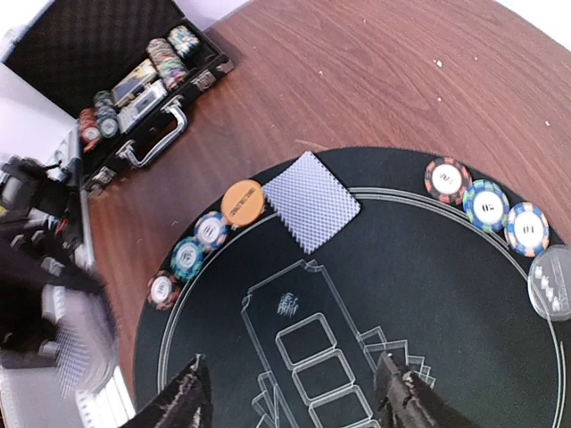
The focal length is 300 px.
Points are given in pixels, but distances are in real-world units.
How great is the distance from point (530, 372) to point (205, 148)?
1.359 ft

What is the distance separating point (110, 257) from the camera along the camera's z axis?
36.5 centimetres

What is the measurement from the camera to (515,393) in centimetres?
16.6

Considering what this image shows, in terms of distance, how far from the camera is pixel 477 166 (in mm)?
241

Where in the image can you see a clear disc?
(553, 281)

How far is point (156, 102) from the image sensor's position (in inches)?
14.75

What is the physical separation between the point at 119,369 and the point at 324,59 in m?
0.469

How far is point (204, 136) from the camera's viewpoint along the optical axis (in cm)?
36.9

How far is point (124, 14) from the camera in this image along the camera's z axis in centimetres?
40.5

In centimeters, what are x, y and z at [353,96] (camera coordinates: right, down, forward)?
(7.0, -12.6, 31.1)

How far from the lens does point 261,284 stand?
0.903ft

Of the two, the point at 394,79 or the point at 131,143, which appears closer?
the point at 394,79

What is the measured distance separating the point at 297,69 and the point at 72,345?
0.363m

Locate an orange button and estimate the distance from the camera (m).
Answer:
(243,201), 0.307 m

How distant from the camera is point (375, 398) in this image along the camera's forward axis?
8.19 inches

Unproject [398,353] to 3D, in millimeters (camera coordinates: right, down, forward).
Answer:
(87, 114, 215)

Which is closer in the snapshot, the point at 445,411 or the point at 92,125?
the point at 445,411

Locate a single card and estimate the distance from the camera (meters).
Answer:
(312, 201), 0.283 meters

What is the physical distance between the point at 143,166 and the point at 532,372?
507mm

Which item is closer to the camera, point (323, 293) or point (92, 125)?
point (323, 293)
